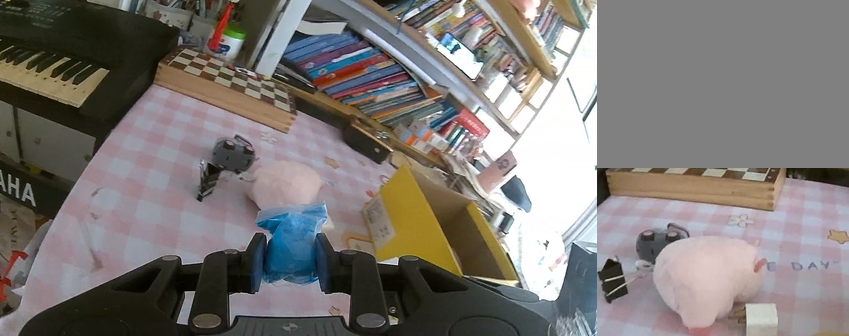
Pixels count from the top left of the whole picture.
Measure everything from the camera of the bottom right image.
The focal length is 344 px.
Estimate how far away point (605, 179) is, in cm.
58.0
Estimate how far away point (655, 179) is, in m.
0.532
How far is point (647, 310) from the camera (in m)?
0.356
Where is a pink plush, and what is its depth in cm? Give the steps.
Location: (709, 273)
Edge pixels: (668, 306), (745, 241)
Size in the image = √((745 − 668)² + (306 − 241)²) = 101 px
Real size ≈ 9.5 cm
Depth = focal length × real size / size in the image = 344 × 9.5 / 101 = 32.4 cm
